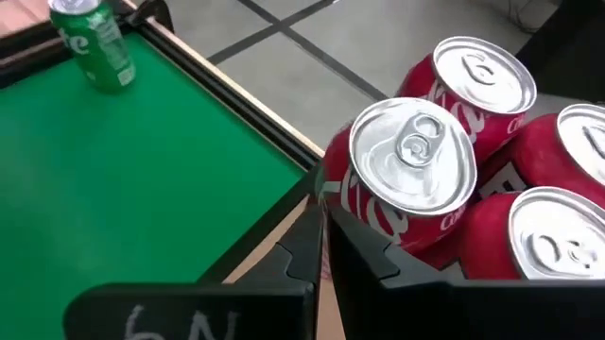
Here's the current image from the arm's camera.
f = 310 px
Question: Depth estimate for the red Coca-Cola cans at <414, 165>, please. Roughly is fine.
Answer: around 117 mm

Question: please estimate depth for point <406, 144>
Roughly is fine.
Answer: around 121 mm

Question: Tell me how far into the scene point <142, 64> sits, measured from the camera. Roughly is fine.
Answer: around 476 mm

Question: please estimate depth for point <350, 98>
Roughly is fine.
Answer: around 1654 mm

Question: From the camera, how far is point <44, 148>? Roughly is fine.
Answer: around 384 mm

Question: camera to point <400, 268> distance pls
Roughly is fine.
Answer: around 63 mm

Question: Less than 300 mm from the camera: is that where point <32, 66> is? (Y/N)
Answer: N

